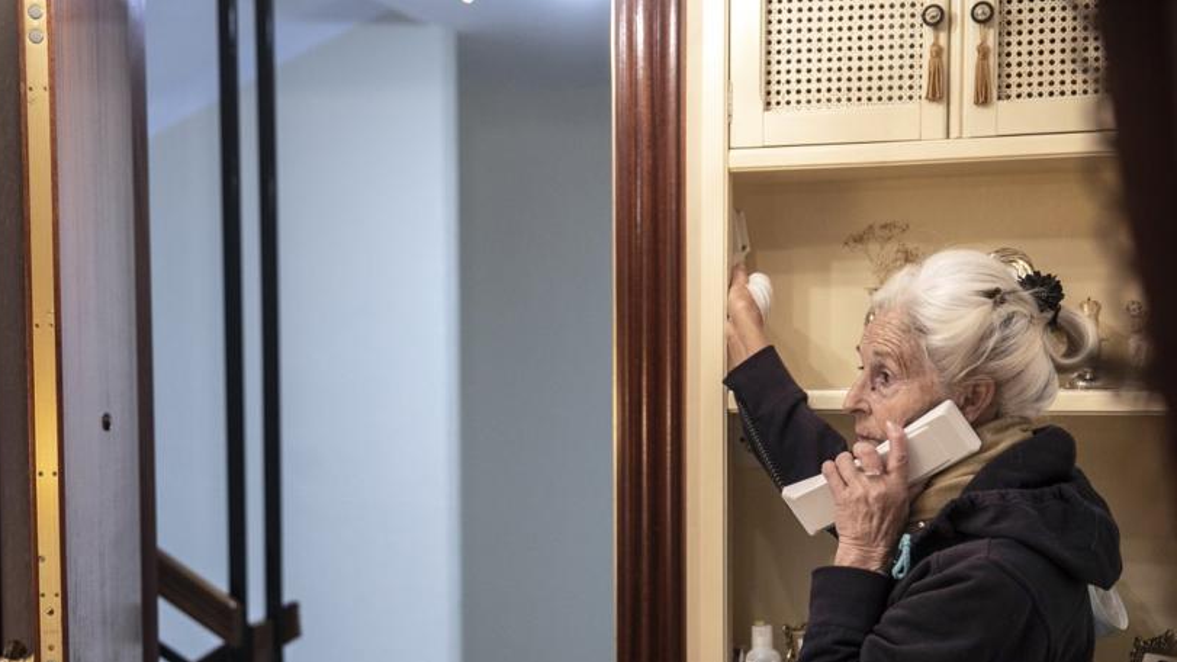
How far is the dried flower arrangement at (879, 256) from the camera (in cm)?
208.8
